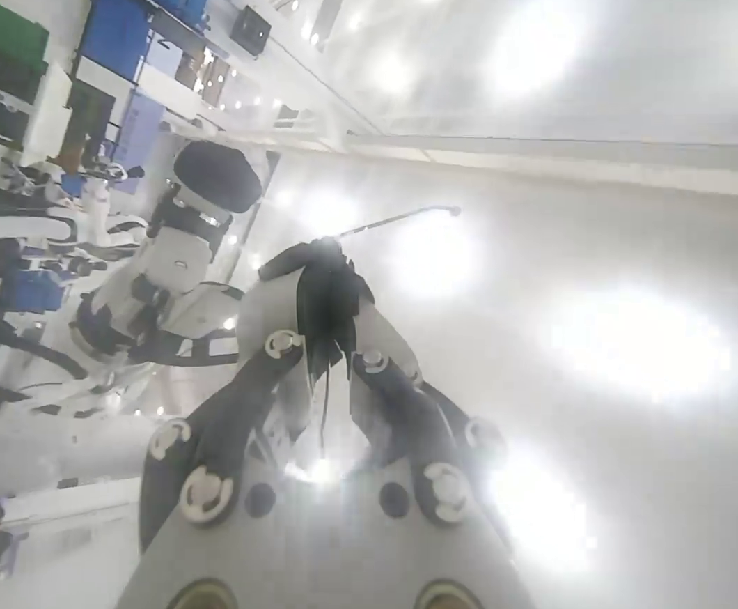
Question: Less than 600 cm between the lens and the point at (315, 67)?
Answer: yes

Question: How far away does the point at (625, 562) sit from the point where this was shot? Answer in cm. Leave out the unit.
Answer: 152.6

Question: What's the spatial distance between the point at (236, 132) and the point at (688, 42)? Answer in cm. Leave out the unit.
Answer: 594.0

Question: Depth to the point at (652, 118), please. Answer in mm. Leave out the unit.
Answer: 1705

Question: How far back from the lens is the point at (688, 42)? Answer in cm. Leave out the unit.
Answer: 168.3

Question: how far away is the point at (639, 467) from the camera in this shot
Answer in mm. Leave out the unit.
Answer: 1545

